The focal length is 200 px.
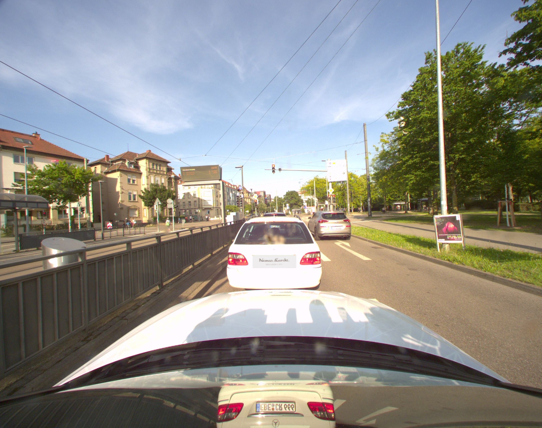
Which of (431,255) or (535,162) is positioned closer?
(431,255)

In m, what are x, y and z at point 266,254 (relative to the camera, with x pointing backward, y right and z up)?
(-3.41, -0.13, -0.69)

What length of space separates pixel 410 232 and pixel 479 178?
8.25 metres

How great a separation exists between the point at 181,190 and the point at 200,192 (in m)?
10.1

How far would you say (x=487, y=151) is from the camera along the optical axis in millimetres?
12335

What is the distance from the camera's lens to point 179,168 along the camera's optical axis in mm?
8389

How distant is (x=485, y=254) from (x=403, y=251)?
2120mm

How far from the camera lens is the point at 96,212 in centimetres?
4582

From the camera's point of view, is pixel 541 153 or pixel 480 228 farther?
pixel 480 228

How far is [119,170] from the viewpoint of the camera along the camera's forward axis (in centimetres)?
4387

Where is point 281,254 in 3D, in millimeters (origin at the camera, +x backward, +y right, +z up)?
(-3427, 112, -700)

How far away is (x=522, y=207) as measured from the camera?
29601mm

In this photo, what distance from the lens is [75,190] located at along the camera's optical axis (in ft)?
97.2

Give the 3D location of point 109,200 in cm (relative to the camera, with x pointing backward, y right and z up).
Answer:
(-4559, -3720, 265)

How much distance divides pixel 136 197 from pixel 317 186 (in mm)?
51080

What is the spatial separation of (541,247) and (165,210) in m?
57.6

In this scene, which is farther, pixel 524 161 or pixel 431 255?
pixel 524 161

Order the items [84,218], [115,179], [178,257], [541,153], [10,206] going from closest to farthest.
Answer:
[178,257] < [541,153] < [10,206] < [84,218] < [115,179]

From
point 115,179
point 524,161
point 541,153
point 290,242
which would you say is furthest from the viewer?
point 115,179

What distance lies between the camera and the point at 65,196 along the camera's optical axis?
93.4ft

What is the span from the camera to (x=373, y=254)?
7.20m

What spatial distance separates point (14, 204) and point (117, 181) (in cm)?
4152

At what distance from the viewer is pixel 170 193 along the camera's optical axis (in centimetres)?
4418
